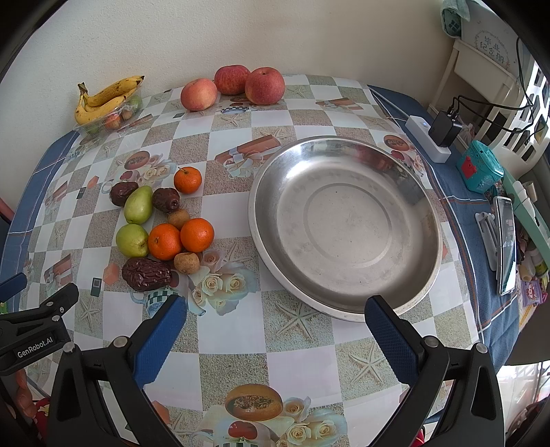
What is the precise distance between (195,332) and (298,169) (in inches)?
8.79

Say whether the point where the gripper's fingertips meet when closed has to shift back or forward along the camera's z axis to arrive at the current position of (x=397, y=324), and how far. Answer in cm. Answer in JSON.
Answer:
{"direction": "back", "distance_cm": 5.5}

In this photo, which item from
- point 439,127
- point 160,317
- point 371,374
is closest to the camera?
point 160,317

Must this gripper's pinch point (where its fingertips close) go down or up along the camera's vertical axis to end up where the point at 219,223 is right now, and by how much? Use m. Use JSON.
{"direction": "up", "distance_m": 0.051}

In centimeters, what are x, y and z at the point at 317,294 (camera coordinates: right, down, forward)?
(4.0, 5.3, 18.7)

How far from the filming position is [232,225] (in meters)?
0.234

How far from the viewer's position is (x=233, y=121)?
30.9 centimetres

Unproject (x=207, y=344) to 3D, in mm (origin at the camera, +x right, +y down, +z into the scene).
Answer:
(-64, 104, 177)

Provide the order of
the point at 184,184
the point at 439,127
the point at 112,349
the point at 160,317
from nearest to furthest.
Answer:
the point at 112,349
the point at 160,317
the point at 184,184
the point at 439,127

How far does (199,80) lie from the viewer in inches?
11.59

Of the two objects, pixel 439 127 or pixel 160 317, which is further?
pixel 439 127

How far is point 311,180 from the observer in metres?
0.260

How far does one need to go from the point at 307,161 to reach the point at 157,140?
25.5 centimetres

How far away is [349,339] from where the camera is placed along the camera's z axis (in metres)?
0.180

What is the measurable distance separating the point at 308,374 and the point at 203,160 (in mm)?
292

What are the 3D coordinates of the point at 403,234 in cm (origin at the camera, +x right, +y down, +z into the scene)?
(16.3, -0.2, 23.0)

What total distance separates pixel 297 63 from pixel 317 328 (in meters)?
0.546

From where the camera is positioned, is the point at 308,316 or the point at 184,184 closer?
the point at 308,316

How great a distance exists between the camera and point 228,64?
37.3 cm

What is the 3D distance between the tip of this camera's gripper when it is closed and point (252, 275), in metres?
0.084

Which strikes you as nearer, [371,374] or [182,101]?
[371,374]

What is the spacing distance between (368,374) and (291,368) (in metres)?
0.079

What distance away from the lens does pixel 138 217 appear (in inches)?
8.31

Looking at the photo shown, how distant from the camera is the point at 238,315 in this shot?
0.628 feet

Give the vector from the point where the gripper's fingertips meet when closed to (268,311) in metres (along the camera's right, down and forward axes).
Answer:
(-0.006, 0.035, 0.065)

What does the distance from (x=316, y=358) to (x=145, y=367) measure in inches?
6.25

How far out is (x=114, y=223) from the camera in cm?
23.3
